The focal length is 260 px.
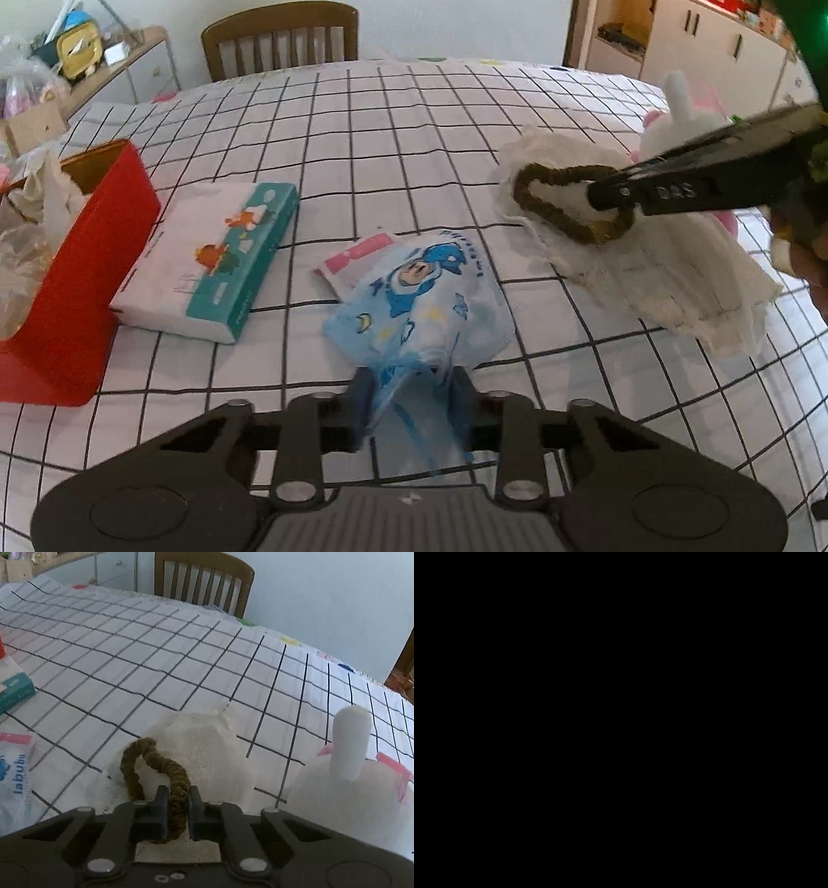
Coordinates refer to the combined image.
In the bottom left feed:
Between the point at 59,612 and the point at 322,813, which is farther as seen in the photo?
the point at 59,612

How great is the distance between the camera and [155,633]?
0.352 meters

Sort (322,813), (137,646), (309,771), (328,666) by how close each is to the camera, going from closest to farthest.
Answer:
(322,813)
(309,771)
(137,646)
(328,666)

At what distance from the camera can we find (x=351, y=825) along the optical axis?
0.378 ft

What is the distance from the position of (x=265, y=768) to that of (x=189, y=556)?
0.968 m

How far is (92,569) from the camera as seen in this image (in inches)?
30.20

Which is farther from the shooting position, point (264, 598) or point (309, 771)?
point (264, 598)

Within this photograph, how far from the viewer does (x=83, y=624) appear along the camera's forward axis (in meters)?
0.354

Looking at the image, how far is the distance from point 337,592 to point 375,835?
1049 mm

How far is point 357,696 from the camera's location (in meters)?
0.333

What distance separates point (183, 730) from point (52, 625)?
1.056ft

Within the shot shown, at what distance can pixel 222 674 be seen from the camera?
0.306 m

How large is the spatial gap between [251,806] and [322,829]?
123 mm

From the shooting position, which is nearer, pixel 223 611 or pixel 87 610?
pixel 87 610

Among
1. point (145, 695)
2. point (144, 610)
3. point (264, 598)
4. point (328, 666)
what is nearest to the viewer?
point (145, 695)

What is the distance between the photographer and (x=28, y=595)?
423 millimetres

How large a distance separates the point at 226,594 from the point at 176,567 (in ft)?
0.846

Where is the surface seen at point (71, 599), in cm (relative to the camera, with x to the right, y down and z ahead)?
(-26.3, -24.7, 42.4)

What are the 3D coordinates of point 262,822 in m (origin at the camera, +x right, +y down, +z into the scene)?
(0.020, 0.035, 0.084)

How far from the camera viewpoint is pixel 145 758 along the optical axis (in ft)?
0.575

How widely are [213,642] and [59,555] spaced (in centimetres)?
80.1

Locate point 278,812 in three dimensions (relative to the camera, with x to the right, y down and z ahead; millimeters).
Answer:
(27, 33, 87)

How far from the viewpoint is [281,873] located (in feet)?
0.170
